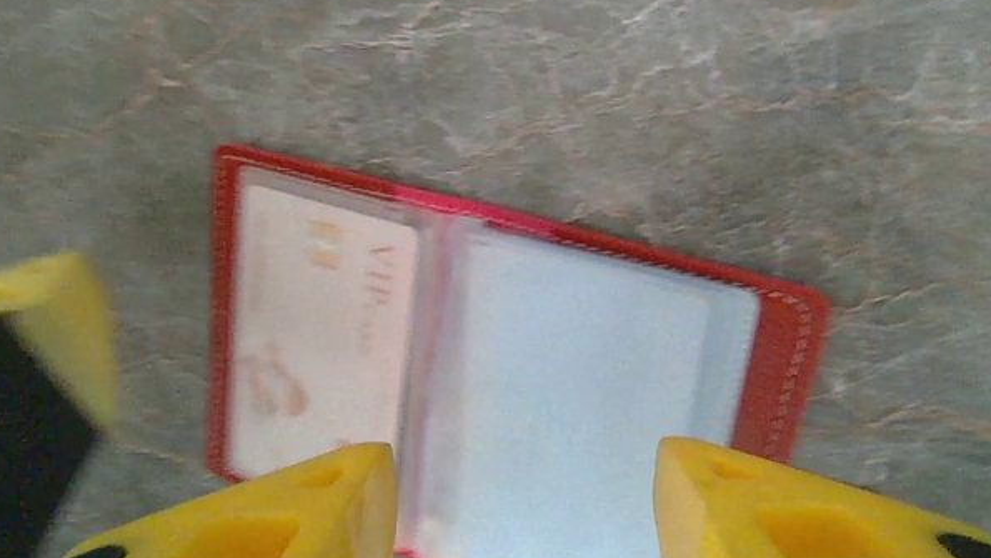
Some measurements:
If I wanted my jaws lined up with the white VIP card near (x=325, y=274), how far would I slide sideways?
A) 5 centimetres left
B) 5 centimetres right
A) 5 centimetres left

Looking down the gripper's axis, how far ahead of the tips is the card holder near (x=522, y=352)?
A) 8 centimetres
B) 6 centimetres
B) 6 centimetres

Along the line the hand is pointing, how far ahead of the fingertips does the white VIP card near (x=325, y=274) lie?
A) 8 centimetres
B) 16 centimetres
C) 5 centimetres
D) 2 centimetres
A) 8 centimetres

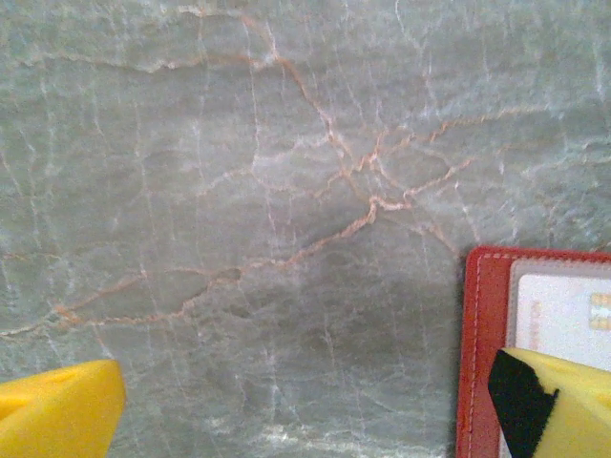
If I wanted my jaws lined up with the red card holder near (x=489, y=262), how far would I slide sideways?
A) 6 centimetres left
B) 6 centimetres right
B) 6 centimetres right

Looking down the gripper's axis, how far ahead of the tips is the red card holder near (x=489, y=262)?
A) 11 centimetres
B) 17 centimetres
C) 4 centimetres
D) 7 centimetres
C) 4 centimetres

